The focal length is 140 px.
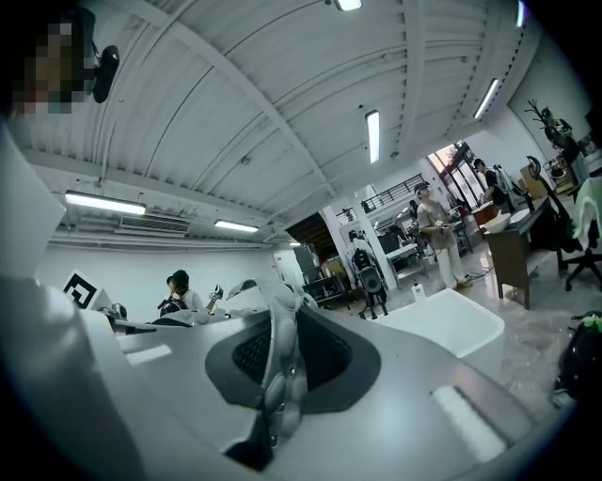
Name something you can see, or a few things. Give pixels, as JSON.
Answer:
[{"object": "mat", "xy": [328, 359]}]

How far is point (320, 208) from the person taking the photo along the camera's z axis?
143.32 inches

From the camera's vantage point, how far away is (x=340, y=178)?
2.98m

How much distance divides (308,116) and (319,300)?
3608 millimetres

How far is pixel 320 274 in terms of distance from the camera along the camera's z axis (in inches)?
143.41

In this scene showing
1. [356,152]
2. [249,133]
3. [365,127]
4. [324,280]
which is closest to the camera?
[249,133]

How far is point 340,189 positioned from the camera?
3.38 meters

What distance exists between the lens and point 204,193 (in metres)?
1.99

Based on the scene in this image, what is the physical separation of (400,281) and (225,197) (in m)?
3.97

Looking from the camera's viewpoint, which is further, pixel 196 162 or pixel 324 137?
pixel 324 137

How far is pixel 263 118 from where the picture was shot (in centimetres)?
129.0

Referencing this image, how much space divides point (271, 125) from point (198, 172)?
113.8cm

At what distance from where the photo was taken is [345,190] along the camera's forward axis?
3334 mm

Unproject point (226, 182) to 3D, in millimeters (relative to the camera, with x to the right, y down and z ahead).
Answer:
(-1156, -888, 2001)

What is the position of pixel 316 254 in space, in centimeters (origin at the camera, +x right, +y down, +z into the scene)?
(49.5, 44.9, 426.5)

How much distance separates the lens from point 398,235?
10.171 feet

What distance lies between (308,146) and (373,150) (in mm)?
1065

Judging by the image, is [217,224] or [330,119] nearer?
[330,119]
